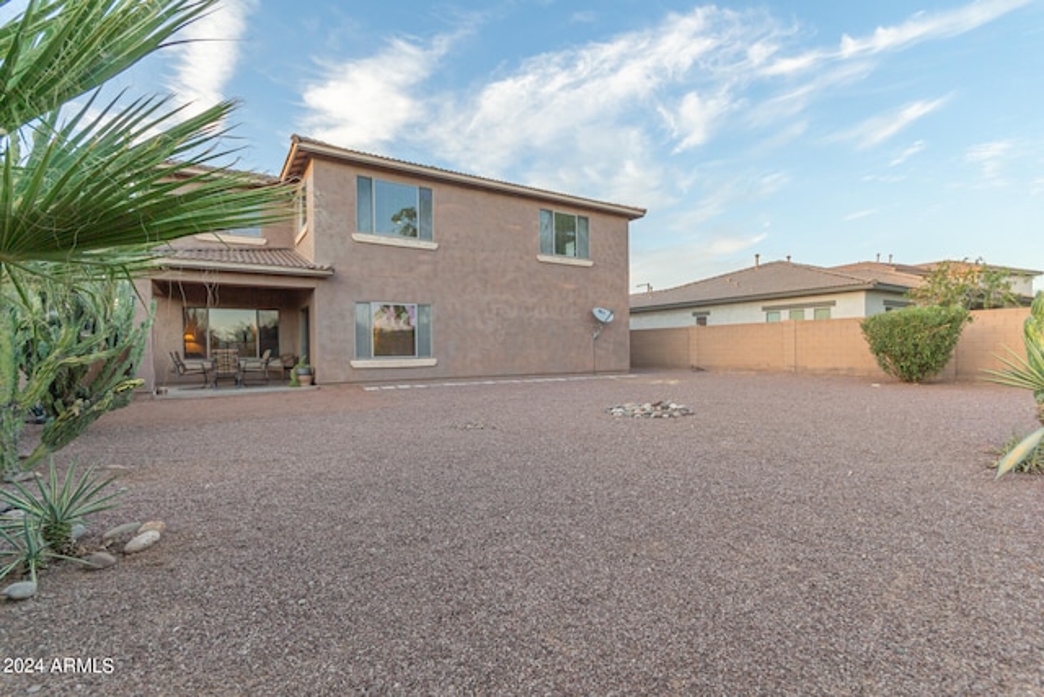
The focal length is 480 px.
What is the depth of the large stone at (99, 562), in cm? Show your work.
Endpoints: (81, 563), (116, 558)
Actual span ~ 19.7 cm
Span in pixels = sqrt((116 - 81)**2 + (563 - 558)**2) = 35 px
Depth = focal length * actual span / span in pixels = 480 * 19.7 / 35 = 270.2 cm
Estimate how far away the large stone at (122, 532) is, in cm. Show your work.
Endpoints: (101, 537), (142, 524)
Actual span ~ 27.6 cm
Span in pixels = sqrt((142 - 101)**2 + (537 - 524)**2) = 43 px
Depth = focal length * actual span / span in pixels = 480 * 27.6 / 43 = 308.1 cm
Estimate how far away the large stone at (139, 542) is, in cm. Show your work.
Endpoints: (123, 552), (159, 532)
Actual span ~ 25.5 cm
Span in pixels = sqrt((159 - 123)**2 + (552 - 532)**2) = 41 px
Depth = focal length * actual span / span in pixels = 480 * 25.5 / 41 = 298.5 cm
